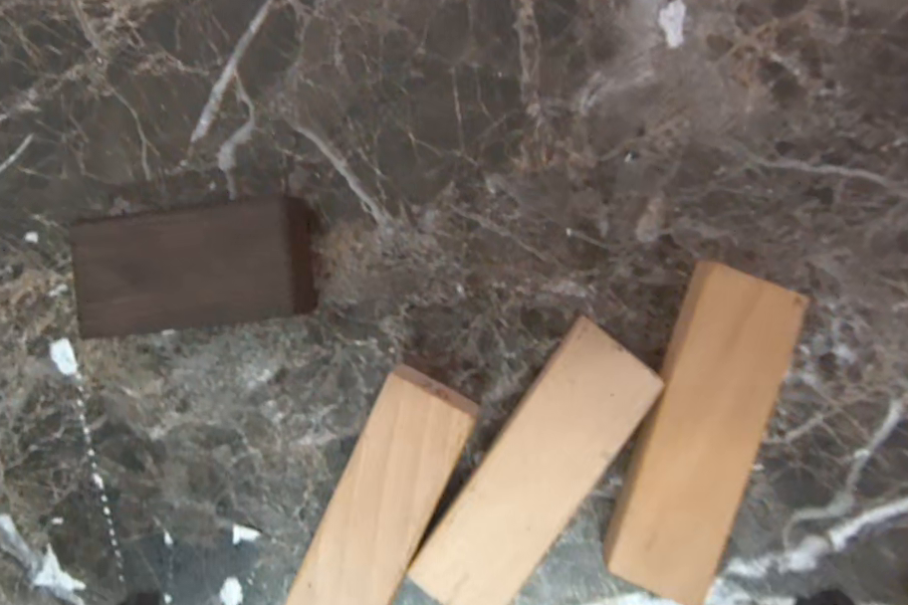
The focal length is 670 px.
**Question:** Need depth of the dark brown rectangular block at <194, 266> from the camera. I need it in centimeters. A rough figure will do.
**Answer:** 17 cm

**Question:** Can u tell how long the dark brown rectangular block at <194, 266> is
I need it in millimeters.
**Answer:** 63 mm

